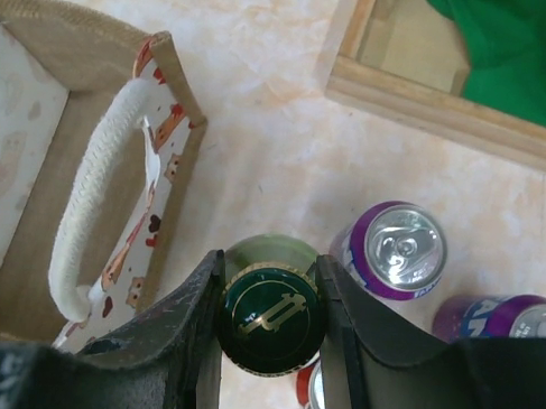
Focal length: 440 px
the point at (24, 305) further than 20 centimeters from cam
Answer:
Yes
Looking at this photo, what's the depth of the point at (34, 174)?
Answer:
Around 38 centimeters.
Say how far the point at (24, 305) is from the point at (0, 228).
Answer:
Estimated: 7 centimeters.
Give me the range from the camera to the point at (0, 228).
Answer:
Approximately 36 centimeters.
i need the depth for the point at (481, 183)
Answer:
Its depth is about 40 centimeters.
